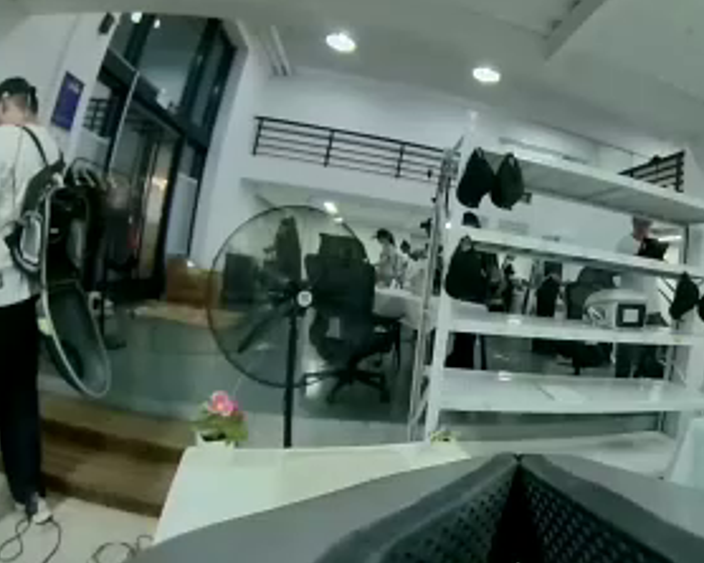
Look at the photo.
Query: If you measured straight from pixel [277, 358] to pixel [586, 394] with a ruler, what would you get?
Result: Approximately 160.1cm.
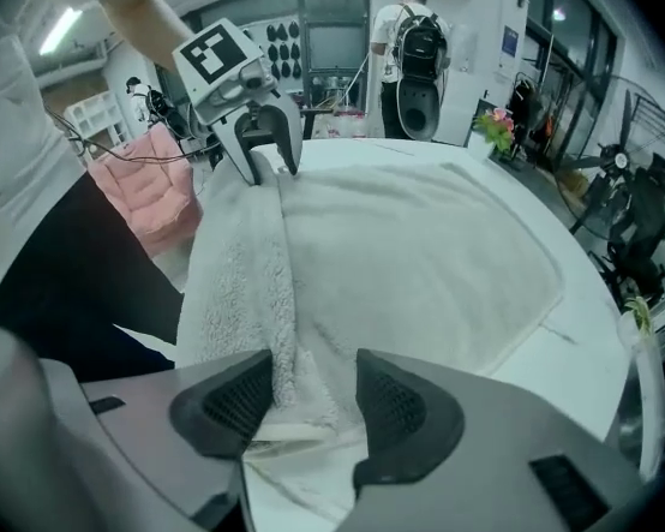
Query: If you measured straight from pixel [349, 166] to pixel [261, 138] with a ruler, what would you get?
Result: Approximately 50.2cm.
